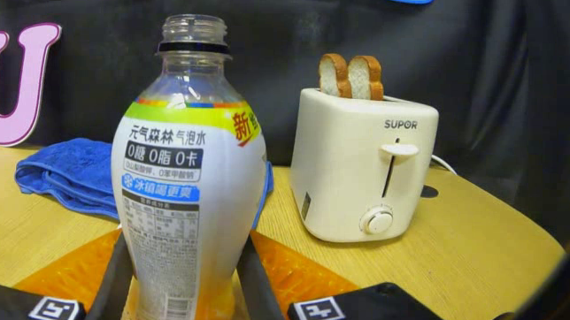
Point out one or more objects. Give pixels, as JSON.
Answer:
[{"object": "uncapped water bottle", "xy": [188, 201]}]

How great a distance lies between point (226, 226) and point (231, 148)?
33mm

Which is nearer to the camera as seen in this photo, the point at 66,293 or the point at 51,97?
the point at 66,293

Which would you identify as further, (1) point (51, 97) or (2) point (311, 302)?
(1) point (51, 97)

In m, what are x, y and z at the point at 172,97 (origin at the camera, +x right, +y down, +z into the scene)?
(-0.037, -0.023, 0.085)

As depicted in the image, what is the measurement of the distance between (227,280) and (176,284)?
26 mm

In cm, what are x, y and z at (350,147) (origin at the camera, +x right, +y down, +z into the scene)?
(6.2, -1.1, 26.2)

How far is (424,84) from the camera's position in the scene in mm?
492

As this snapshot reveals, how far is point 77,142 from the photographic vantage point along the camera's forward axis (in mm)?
419

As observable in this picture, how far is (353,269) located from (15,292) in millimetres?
288

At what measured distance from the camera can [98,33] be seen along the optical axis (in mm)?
375

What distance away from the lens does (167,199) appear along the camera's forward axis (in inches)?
3.32

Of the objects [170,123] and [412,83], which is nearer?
[170,123]

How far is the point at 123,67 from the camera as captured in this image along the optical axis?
0.415 m

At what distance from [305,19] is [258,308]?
18.38 inches

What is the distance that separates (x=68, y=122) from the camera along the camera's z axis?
44.4 cm

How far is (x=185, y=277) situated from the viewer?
10.4 cm

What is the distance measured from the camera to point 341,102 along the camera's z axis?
0.266 meters
